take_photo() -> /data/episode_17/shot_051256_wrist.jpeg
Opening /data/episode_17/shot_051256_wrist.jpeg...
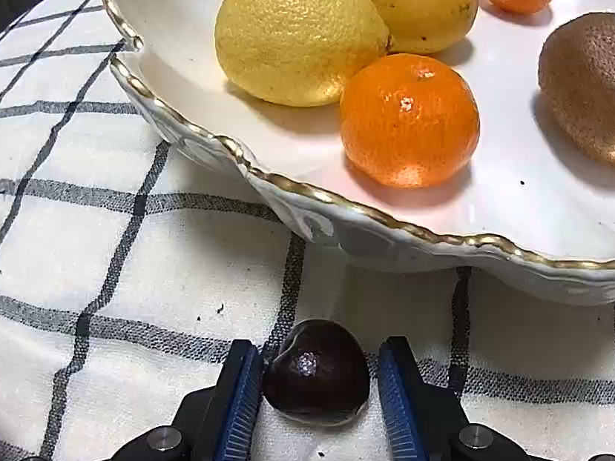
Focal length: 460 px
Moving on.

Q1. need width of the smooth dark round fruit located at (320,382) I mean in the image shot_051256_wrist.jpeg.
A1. roughly 2.6 centimeters

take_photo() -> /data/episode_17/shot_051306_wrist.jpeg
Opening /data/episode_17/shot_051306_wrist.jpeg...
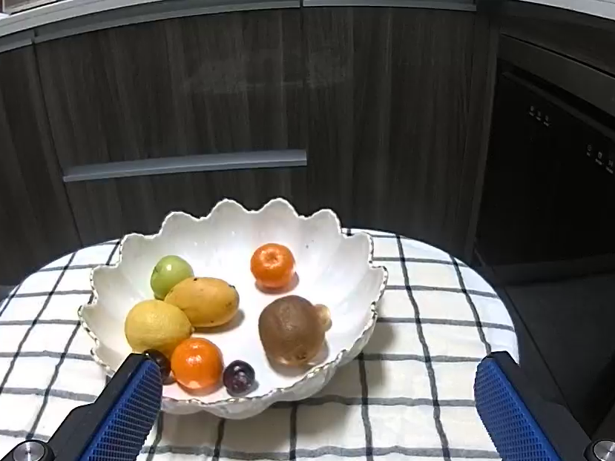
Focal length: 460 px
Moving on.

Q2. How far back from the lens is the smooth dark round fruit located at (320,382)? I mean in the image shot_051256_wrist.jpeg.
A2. roughly 10.5 centimeters

